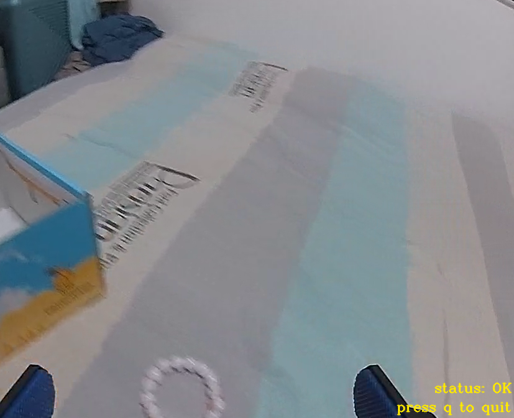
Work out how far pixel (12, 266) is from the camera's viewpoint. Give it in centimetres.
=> Approximately 24.1 cm
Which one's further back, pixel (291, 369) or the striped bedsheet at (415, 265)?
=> The striped bedsheet at (415, 265)
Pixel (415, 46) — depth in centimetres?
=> Approximately 97.7 cm
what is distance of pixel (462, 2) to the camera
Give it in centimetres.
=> Approximately 86.0 cm
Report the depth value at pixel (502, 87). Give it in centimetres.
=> Approximately 94.6 cm
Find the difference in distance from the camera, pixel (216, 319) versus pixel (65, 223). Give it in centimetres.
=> Approximately 8.3 cm
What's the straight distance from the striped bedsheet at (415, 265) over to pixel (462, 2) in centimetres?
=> Approximately 86.0 cm
